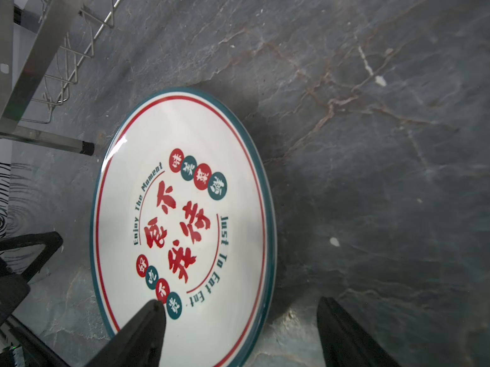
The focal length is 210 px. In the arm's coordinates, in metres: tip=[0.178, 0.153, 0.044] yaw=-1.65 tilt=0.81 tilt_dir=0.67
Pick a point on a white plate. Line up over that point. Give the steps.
White plate: pixel (184, 227)
Spot straight below the gripper: (260, 293)
Gap right in the image ~ -0.072 m
Gap up in the image ~ 0.028 m
Image right, in the arm's axes = (cos(yaw), sin(yaw)) = (cos(-1.65), sin(-1.65)) = (-0.079, -0.997)
Image up, in the arm's axes = (-sin(yaw), cos(yaw)) = (0.997, -0.079)
Move = gap right * image right + gap up * image up = -0.072 * (-0.079, -0.997) + 0.028 * (0.997, -0.079) = (0.034, 0.070) m
New position = tip + move = (0.178, 0.153) + (0.034, 0.070) = (0.212, 0.223) m
Distance to move = sqrt(0.034**2 + 0.070**2) = 0.078 m
Lined up before moving (within 0.02 m)? 0.078 >= 0.02, so no
